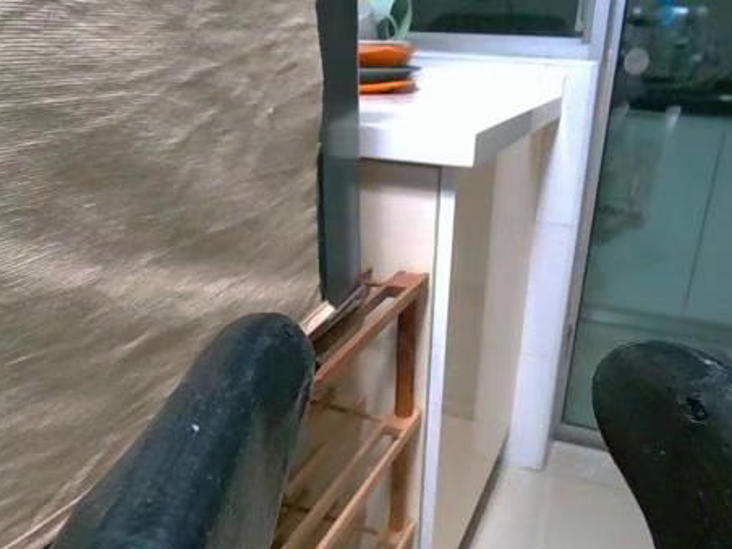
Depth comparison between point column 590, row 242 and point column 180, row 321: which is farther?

Point column 590, row 242.

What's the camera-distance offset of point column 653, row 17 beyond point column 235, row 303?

0.688 meters.

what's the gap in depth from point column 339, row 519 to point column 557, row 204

0.436 meters.

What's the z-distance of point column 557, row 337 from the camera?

1.171 meters.

